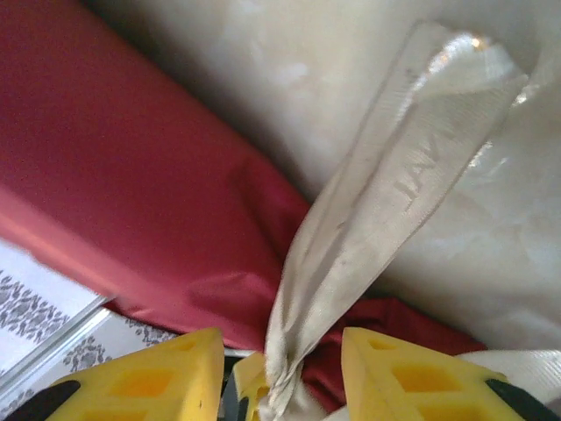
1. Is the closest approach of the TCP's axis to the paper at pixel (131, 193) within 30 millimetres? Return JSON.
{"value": false}
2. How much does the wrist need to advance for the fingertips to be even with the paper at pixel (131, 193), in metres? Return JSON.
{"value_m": 0.035}
